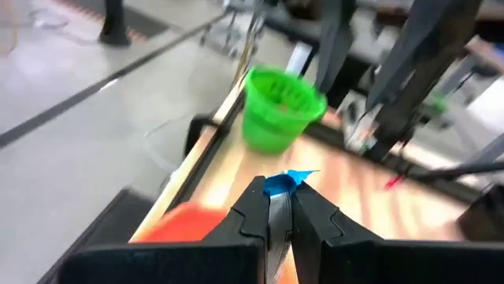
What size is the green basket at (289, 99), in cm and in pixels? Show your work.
True span ≈ 14.7 cm
Edge pixels: (245, 109), (323, 113)
Span in pixels = √((323 − 245)² + (113 − 109)²) = 78 px
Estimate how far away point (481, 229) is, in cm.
52.5
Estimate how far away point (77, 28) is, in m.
2.221
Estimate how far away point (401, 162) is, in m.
0.662
